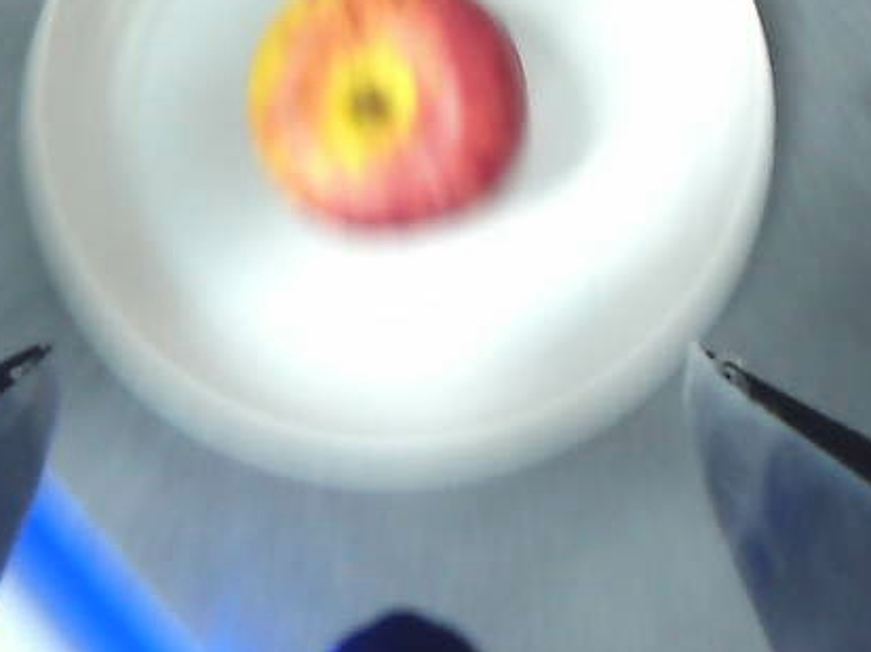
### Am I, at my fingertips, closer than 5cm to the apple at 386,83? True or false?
false

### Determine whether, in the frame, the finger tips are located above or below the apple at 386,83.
below

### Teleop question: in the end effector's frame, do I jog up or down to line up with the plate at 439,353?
down

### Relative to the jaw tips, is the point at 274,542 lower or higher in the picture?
lower

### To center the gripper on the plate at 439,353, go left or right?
right

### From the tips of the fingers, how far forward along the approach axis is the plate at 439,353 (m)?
0.119

